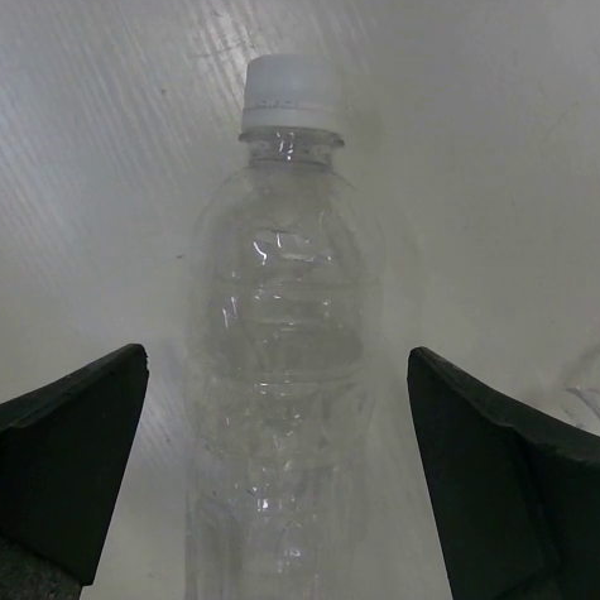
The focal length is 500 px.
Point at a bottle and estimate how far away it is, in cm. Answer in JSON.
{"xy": [284, 255], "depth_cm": 18.5}
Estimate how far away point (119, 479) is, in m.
0.129
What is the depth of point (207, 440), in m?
0.201
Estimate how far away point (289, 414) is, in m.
0.197
